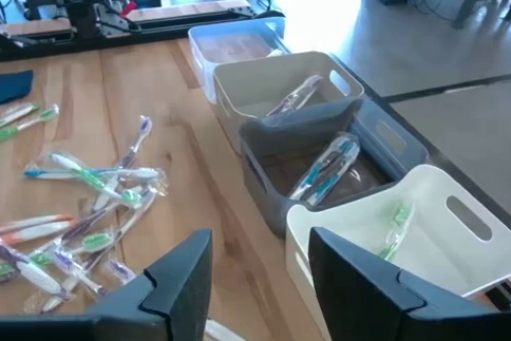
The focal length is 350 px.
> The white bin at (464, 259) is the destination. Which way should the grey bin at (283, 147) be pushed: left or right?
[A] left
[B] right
B
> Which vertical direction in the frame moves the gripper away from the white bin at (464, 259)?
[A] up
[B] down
A
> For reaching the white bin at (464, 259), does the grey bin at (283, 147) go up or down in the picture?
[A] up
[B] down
B
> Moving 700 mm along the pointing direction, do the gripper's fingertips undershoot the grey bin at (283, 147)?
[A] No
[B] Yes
A
